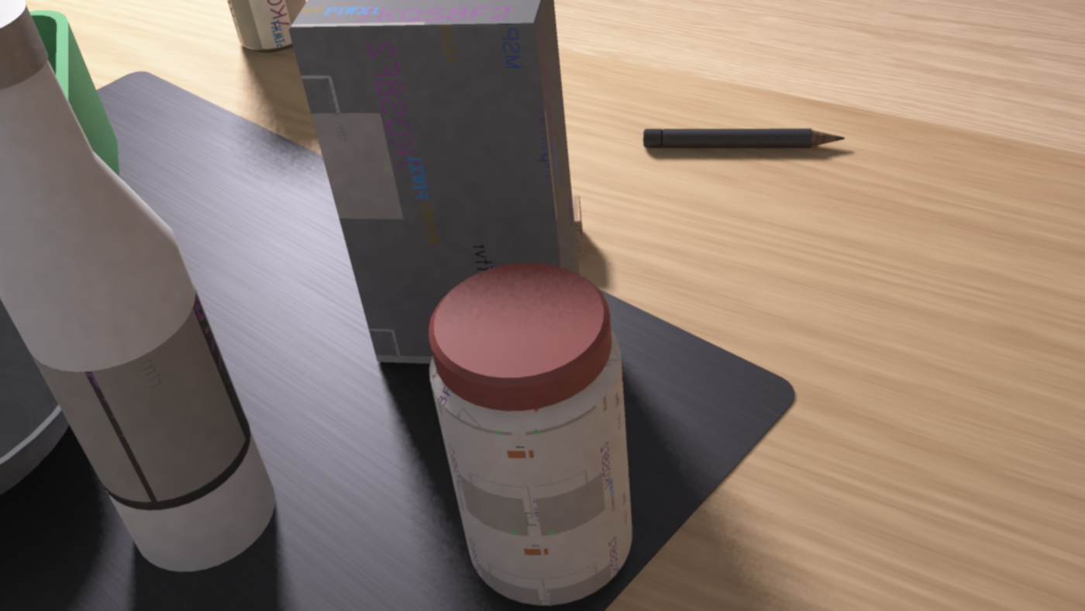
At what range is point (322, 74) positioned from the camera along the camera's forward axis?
16.93 inches

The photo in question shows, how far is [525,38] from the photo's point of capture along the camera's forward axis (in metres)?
0.41

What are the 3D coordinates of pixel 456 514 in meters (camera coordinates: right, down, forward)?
(-0.036, 0.087, 0.462)

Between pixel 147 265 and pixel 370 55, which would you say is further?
pixel 370 55

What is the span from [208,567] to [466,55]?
230 mm

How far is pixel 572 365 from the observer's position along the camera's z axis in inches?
13.67

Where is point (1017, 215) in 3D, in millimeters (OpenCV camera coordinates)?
(246, -47, 575)

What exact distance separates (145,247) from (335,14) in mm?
119

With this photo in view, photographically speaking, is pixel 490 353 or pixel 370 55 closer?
pixel 490 353

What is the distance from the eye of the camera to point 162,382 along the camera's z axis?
0.39 meters

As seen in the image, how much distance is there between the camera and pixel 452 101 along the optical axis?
0.43m

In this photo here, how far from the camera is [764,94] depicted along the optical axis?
684 mm

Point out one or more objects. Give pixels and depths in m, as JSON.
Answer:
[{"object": "marker", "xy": [735, 138], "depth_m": 0.636}, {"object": "box", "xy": [437, 147], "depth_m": 0.445}]

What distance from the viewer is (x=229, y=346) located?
554 millimetres

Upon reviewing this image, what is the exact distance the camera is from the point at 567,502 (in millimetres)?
380

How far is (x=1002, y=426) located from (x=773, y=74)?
146.1cm

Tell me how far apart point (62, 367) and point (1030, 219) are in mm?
461

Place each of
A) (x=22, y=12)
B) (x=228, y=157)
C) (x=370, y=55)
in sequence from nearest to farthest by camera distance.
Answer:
(x=22, y=12) < (x=370, y=55) < (x=228, y=157)
